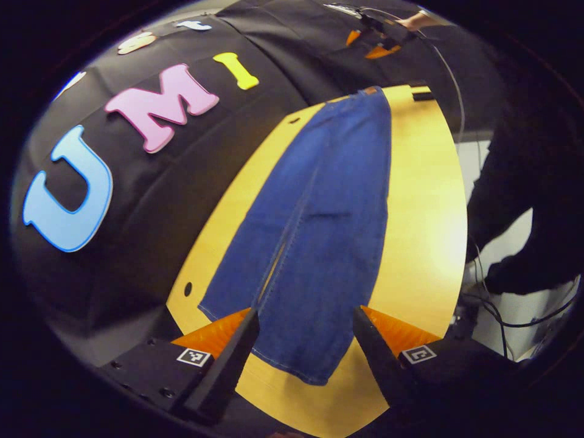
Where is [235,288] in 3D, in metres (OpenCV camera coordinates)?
(-0.116, 0.157, 0.356)

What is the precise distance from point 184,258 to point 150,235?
0.157 meters

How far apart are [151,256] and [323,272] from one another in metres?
0.486

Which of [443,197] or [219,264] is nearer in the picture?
[443,197]

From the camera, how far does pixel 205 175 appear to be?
57.1 cm

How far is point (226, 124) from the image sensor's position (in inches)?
22.62

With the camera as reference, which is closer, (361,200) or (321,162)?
(361,200)

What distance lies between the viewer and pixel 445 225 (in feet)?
0.697

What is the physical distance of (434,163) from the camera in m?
0.279

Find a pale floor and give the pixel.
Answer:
(508, 243)

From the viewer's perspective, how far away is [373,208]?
29.9cm

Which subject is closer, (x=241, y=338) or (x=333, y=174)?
(x=241, y=338)

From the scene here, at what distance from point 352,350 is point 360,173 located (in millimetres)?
346

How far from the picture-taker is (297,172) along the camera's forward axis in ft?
1.560

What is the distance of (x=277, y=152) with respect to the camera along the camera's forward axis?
620 mm

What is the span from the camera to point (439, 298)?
0.543 feet

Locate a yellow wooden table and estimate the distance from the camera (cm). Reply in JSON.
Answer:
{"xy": [426, 201], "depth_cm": 25.2}

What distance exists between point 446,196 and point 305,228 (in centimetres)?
25.6

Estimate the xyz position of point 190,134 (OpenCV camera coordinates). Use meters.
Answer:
(-0.307, -0.286, 0.472)
